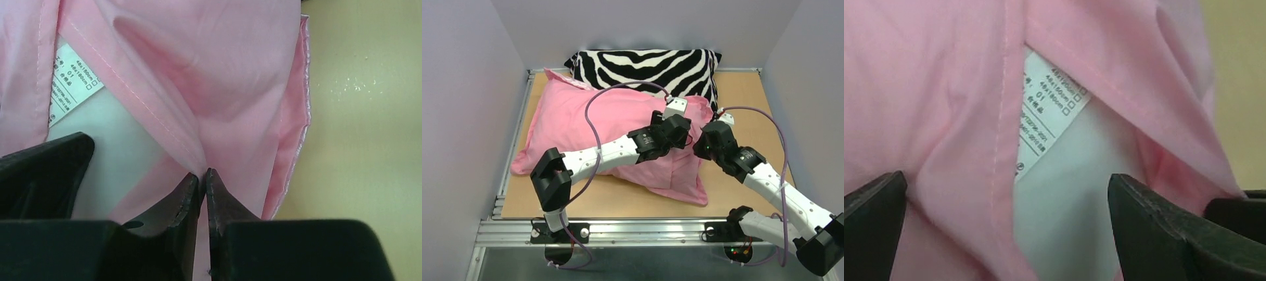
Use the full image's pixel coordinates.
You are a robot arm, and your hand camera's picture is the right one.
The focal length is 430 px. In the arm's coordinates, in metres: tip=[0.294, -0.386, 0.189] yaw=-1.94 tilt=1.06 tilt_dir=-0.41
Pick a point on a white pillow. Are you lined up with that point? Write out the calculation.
White pillow: at (1079, 184)
Where the gripper would land if lowered vertically: (1006, 182)
Error right in the picture ~ 0.027 m
Error up in the picture ~ -0.001 m
Picture right, in the arm's axes = (cos(yaw), sin(yaw)) = (cos(-1.94), sin(-1.94)) = (-0.361, -0.933)
Picture up, in the arm's axes = (-sin(yaw), cos(yaw)) = (0.933, -0.361)
Move = error right * picture right + error up * picture up = 0.027 * (-0.361, -0.933) + (-0.001) * (0.933, -0.361) = (-0.011, -0.025) m
New position = tip + move = (0.294, -0.386) + (-0.011, -0.025) = (0.283, -0.411) m
Length of the move = sqrt((-0.011)**2 + (-0.025)**2) = 0.027 m
Lined up (within 0.02 m)? 0.027 >= 0.02, so no
